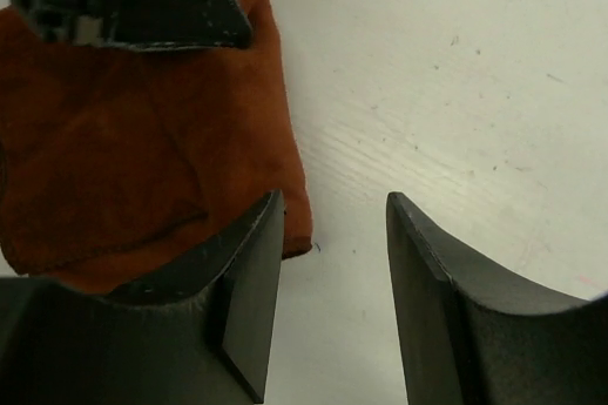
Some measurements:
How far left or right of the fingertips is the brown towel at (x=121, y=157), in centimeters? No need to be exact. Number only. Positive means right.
-10

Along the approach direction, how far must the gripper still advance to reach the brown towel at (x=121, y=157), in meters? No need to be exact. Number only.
0.06

